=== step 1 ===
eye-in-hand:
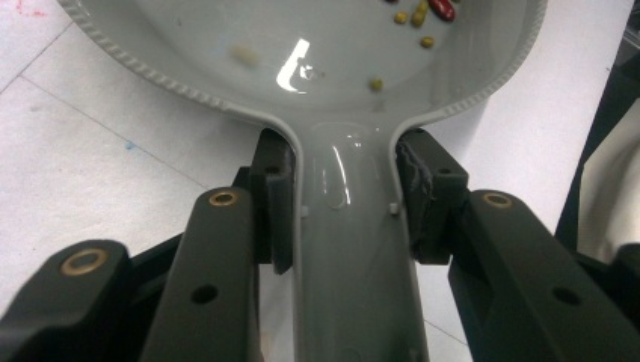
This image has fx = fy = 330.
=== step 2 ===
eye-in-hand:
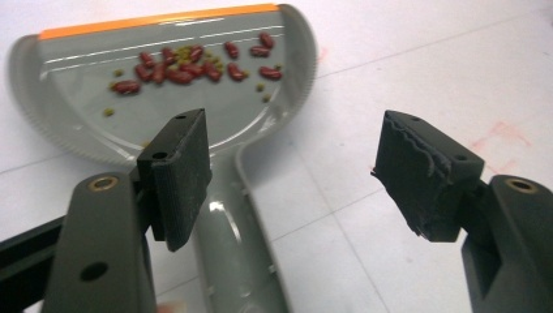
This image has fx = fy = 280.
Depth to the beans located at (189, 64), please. Approximately 19.8 cm
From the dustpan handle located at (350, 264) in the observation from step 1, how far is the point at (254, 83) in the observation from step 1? Approximately 7.1 cm
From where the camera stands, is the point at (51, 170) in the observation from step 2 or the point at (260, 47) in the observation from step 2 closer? The point at (51, 170) in the observation from step 2
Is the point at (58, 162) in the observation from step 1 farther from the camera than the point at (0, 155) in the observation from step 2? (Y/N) N
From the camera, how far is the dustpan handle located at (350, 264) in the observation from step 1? Approximately 8.1 cm
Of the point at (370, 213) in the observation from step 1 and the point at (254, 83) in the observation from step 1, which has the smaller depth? The point at (370, 213) in the observation from step 1
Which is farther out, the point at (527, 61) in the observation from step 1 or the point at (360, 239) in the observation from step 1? The point at (527, 61) in the observation from step 1
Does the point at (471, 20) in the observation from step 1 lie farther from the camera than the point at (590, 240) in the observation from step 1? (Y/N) N
